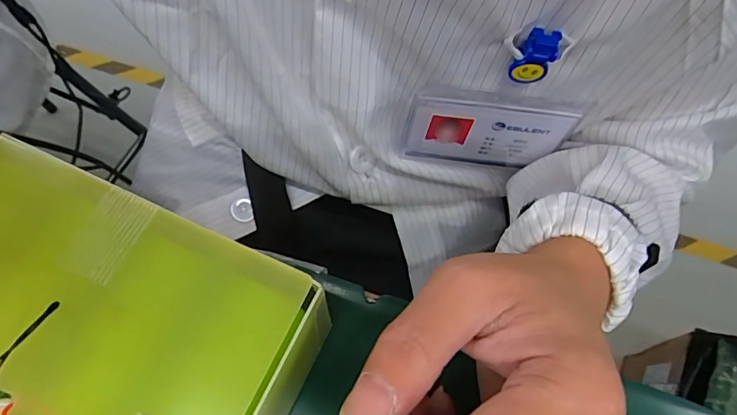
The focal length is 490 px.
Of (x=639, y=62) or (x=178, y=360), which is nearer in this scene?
(x=178, y=360)

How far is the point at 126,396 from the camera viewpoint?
0.475ft

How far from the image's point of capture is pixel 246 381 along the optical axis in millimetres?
149

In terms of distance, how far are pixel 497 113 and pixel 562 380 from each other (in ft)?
0.589

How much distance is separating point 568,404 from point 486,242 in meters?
0.276

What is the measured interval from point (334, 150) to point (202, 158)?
0.127 metres

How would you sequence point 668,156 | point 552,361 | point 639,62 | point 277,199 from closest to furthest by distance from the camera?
point 552,361
point 639,62
point 668,156
point 277,199

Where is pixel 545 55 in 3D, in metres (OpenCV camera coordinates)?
(0.082, -0.070, 0.225)

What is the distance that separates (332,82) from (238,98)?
0.217ft

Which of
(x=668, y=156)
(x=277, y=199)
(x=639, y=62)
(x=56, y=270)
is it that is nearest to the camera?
(x=56, y=270)

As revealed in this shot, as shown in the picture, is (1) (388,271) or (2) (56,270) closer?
(2) (56,270)

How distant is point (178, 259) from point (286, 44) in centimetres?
15.7

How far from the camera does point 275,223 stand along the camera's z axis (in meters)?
0.383

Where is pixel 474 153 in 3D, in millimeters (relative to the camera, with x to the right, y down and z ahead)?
(70, -36, 321)

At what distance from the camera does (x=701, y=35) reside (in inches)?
8.27

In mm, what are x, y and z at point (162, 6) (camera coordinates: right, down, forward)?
(-109, -107, 259)

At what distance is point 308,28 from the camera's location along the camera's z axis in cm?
27.0

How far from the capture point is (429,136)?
306 mm

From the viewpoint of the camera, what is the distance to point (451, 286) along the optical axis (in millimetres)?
161

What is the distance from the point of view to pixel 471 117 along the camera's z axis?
0.944 ft

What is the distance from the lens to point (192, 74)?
0.949 feet

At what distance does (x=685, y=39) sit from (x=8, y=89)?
0.770 meters

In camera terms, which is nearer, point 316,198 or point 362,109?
point 362,109
